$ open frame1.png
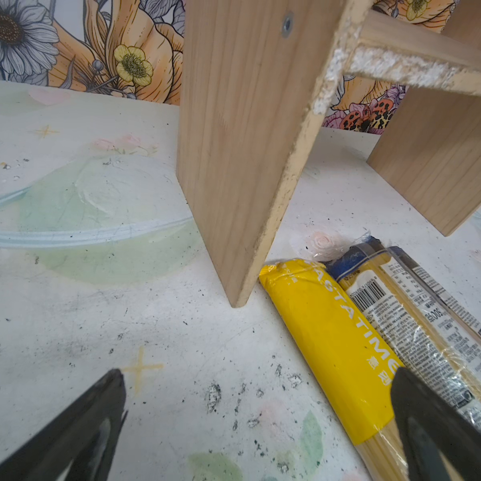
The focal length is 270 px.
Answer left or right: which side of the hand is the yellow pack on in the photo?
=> right
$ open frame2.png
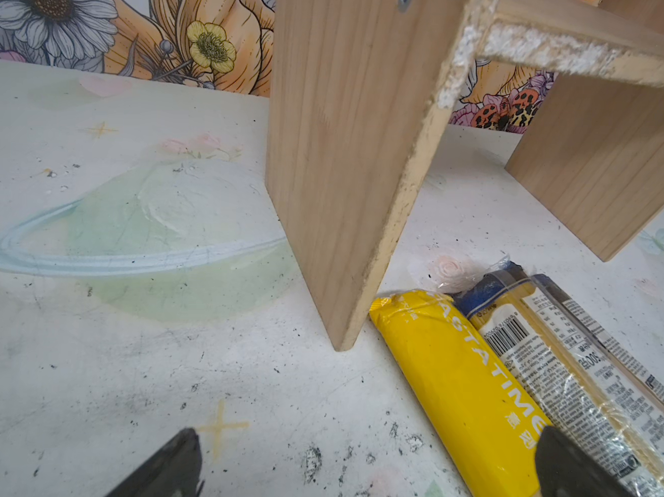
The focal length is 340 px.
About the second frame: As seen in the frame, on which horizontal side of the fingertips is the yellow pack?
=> right
